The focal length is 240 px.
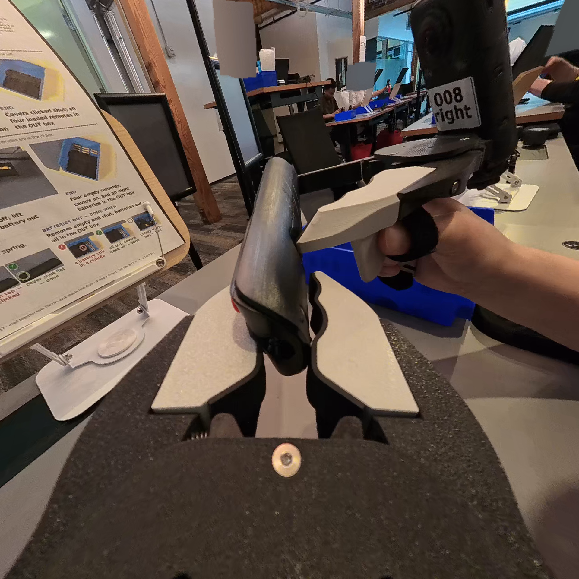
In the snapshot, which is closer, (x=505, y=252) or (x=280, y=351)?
(x=280, y=351)

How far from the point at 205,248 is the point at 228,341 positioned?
2643 mm

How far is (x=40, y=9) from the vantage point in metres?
2.577

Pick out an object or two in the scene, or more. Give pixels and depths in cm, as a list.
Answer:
- table (517, 391): 26.8 cm
- black remote (269, 266): 8.4 cm
- silver screw (286, 459): 5.2 cm

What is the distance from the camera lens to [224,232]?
110.33 inches

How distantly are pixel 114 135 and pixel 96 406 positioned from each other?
0.380m

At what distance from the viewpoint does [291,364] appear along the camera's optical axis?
0.278ft

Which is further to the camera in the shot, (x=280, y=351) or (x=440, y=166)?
(x=440, y=166)

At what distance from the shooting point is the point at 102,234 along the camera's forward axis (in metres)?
0.324

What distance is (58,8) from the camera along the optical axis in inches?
104.88

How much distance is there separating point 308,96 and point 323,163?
1.623m

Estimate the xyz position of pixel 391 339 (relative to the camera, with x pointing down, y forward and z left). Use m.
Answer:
(0.018, 0.085, -0.036)

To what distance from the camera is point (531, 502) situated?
0.199 metres

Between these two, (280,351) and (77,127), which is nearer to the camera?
(280,351)

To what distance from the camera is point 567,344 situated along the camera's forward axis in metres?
0.227

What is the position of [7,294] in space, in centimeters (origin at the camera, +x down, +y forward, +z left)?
(0.5, 26.3, 30.5)

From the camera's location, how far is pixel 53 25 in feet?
8.770

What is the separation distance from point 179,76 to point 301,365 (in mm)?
5816
